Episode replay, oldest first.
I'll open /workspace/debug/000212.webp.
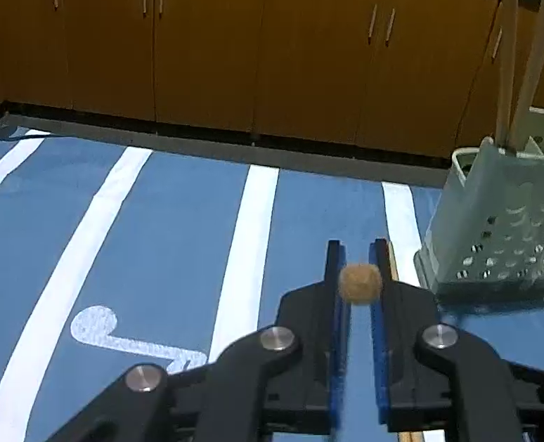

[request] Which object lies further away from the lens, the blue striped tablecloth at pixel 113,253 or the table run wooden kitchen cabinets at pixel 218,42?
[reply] table run wooden kitchen cabinets
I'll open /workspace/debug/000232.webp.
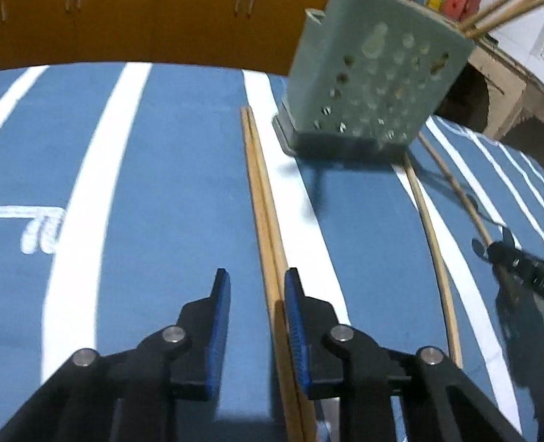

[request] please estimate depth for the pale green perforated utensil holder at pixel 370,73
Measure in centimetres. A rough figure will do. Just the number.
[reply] 18
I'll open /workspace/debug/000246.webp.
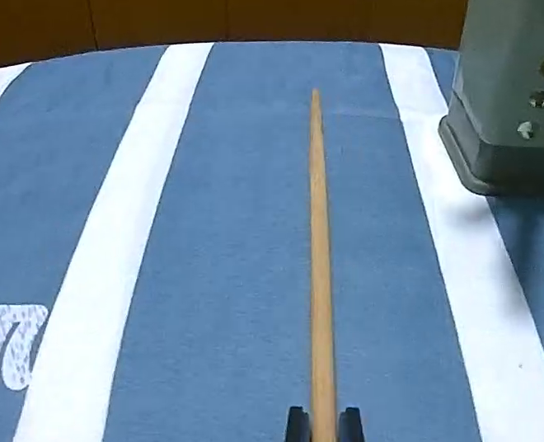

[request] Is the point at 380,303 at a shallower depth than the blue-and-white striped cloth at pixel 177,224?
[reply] yes
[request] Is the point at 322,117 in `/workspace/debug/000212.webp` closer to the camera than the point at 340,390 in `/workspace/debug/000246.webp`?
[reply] no
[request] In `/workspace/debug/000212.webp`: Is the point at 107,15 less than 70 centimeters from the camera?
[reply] no
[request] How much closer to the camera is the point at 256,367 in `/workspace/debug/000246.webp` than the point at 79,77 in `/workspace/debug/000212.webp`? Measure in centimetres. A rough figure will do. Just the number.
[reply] 136
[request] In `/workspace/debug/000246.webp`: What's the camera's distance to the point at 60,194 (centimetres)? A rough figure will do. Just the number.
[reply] 21
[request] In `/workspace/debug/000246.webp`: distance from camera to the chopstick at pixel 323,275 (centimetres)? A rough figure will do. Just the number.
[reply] 15
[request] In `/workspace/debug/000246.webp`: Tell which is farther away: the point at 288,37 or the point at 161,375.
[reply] point at 288,37
